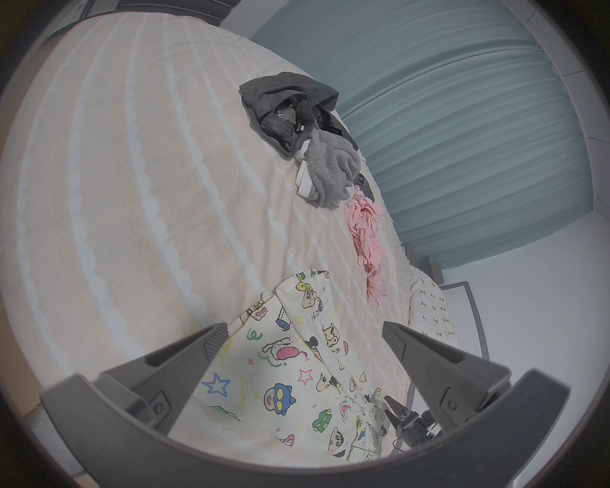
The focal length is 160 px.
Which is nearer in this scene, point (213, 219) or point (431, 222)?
point (213, 219)

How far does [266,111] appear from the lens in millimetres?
265

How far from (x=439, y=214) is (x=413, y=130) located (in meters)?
0.731

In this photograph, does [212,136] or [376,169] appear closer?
[212,136]

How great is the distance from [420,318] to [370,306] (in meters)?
0.561

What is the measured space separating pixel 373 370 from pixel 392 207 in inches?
53.15

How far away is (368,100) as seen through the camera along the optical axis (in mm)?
1021

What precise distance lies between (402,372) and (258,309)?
2.654ft

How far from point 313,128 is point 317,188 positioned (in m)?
0.148

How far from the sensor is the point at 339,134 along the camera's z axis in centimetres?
40.6

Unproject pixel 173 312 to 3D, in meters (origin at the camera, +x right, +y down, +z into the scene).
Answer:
(-0.124, 0.065, 0.125)

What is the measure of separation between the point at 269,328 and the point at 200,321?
3.14 inches

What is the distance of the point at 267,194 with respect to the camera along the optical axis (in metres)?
0.258

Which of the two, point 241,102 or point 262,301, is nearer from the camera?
point 262,301

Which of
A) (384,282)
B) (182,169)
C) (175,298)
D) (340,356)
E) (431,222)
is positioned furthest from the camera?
(431,222)

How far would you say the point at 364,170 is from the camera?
35.12 inches

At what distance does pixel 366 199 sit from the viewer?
478 mm

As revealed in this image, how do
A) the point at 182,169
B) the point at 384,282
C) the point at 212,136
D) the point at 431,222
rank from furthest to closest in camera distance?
the point at 431,222 → the point at 384,282 → the point at 212,136 → the point at 182,169

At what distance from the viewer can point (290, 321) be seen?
7.87 inches

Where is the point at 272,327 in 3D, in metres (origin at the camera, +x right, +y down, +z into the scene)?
(-0.039, 0.101, 0.187)

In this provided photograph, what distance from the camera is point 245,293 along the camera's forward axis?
190mm

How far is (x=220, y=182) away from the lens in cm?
20.2

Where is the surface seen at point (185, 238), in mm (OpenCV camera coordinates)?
(-127, -6, 153)
